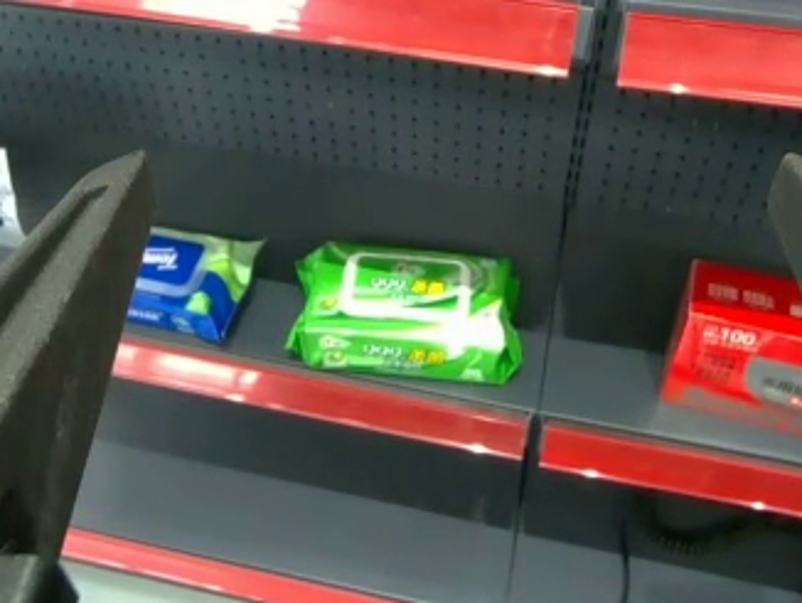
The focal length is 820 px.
approx. length of the green wipes pack at (404, 313)	7.0 inches
3D distance between the red box at (749, 358) and the green wipes pack at (404, 313)	11.2 inches
gripper opening for the green wipes pack at (404, 313)	4.4 inches
lens-to-red box at (749, 358) distance	26.2 inches
camera-to-green wipes pack at (404, 313) distance	27.8 inches
